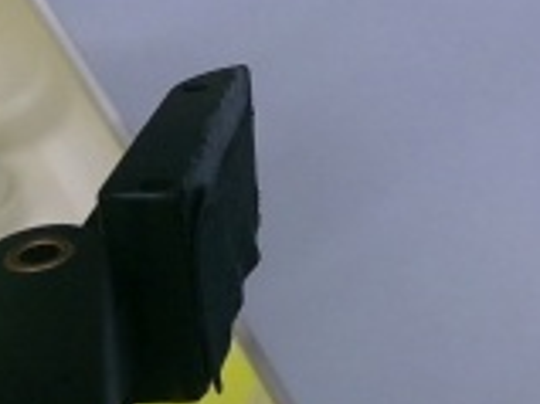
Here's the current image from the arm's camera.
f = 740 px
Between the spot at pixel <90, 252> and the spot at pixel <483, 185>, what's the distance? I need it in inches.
8.5 inches.

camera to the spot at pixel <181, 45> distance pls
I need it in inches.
11.2 inches.

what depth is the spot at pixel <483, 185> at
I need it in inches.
10.6 inches.

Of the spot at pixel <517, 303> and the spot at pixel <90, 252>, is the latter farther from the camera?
No.

